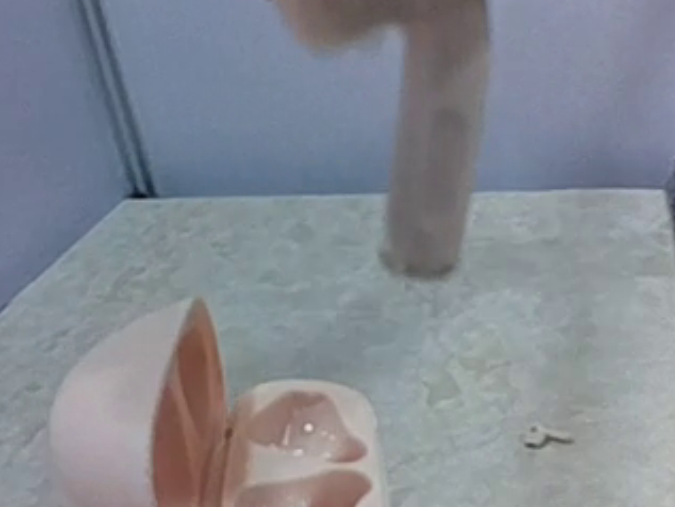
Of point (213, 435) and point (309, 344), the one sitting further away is point (309, 344).
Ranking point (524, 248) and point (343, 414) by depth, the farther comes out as point (524, 248).
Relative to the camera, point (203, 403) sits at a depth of 3.4in.
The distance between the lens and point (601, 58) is 29.6in.
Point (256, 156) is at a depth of 38.2in.
